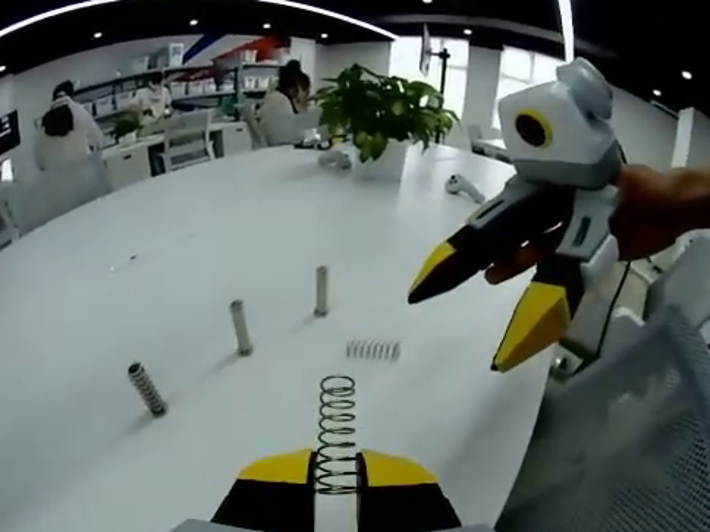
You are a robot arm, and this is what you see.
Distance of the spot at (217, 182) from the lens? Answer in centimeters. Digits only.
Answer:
80.0
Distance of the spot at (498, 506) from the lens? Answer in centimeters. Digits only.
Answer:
16.2
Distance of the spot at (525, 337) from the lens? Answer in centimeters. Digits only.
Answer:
12.3
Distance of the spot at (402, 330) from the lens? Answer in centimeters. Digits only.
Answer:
32.9
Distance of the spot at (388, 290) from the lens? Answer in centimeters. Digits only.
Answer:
39.3
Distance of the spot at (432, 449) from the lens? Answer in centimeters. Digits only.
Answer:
20.8
